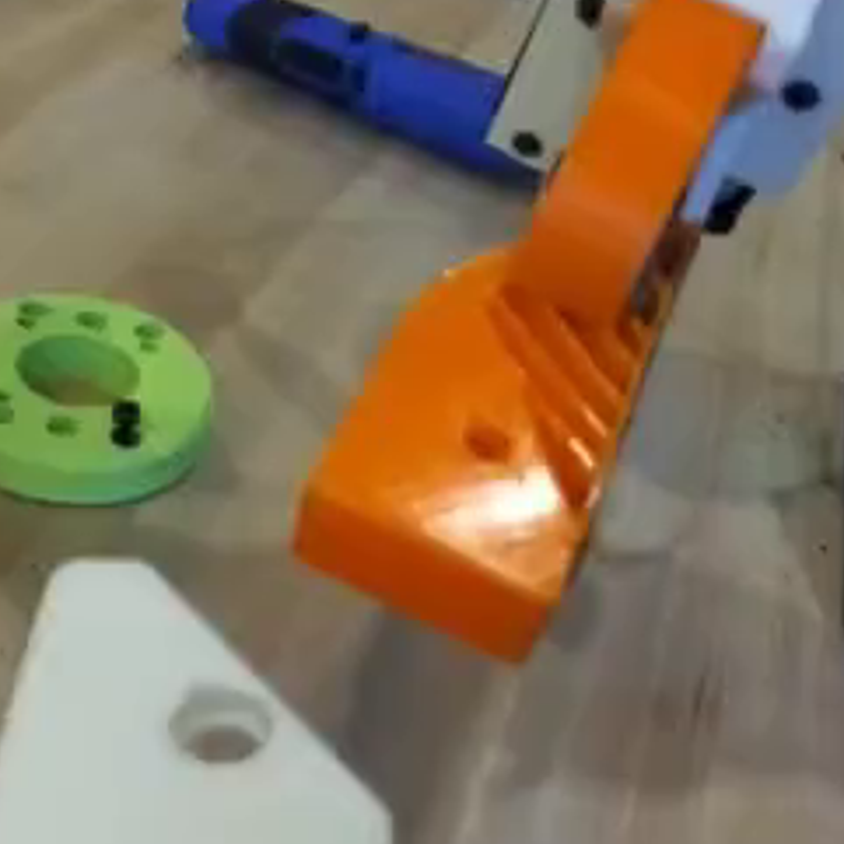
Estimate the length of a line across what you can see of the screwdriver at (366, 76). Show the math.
True size ≈ 4.3 cm
Endpoints: (352, 115), (383, 33)
Size in pixels = √((383 − 352)² + (115 − 33)²) = 88 px
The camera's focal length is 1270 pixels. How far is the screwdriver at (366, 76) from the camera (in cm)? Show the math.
Depth = focal length × true size ÷ size in pixels = 1270 × 4.3 ÷ 88 = 62.1 cm
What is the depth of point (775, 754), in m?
0.38
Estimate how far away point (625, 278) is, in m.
0.20
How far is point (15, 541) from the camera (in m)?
0.37
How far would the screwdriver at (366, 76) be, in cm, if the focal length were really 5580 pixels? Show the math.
Depth = focal length × true size ÷ size in pixels = 5580 × 4.3 ÷ 88 = 272.7 cm
